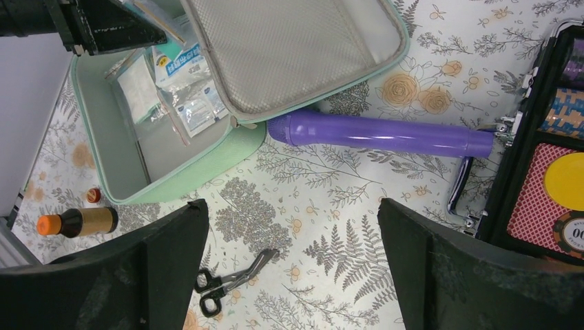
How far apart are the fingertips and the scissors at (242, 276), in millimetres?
287
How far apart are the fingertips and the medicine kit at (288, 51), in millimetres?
233
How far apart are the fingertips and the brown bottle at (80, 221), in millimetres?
438
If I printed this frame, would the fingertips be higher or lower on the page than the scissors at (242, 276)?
higher
